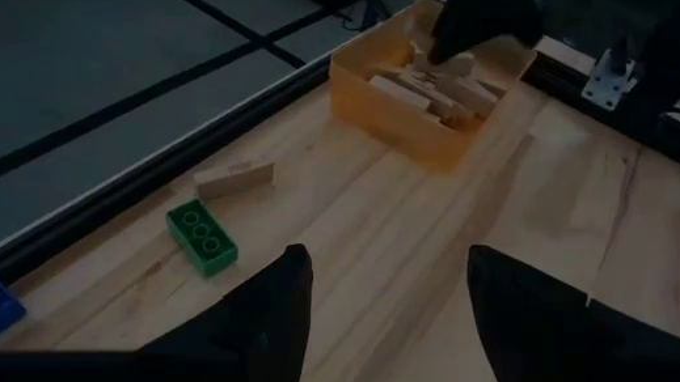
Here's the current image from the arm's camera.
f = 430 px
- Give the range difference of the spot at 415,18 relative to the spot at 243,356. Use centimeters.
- 56.1 centimetres
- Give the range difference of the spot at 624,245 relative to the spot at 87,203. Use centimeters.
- 8.8 centimetres
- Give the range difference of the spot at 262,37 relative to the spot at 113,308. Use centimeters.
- 175.3 centimetres
